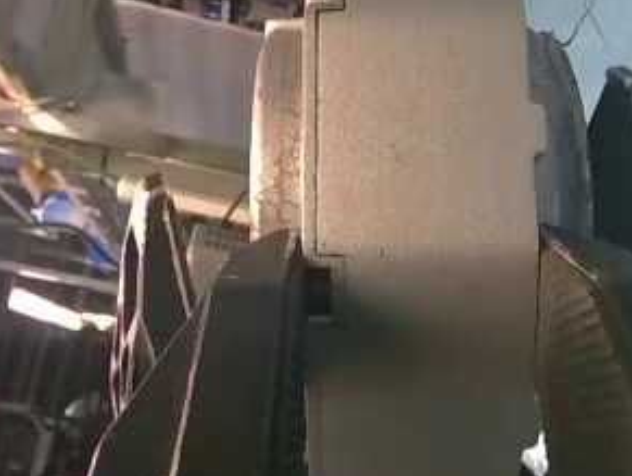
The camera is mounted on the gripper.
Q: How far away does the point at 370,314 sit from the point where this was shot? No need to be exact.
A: approximately 4 inches
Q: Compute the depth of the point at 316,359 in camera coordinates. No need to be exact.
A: approximately 4 inches
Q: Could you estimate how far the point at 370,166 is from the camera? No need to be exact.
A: approximately 4 inches
